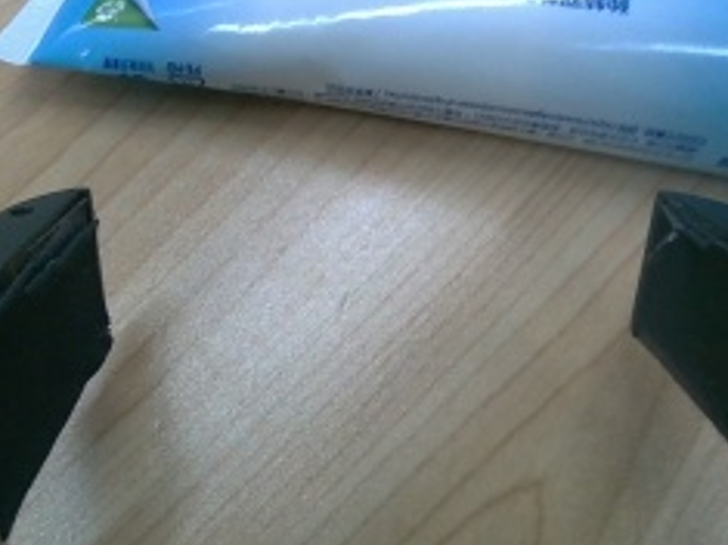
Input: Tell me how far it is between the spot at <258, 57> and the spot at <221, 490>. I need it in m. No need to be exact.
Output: 0.07 m
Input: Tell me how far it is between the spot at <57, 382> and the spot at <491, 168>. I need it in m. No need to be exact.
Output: 0.09 m
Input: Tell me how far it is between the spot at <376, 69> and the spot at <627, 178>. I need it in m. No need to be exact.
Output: 0.05 m
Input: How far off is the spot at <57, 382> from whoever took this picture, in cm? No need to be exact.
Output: 8 cm
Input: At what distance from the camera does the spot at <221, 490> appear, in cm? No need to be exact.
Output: 10 cm
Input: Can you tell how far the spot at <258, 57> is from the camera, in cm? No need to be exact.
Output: 12 cm
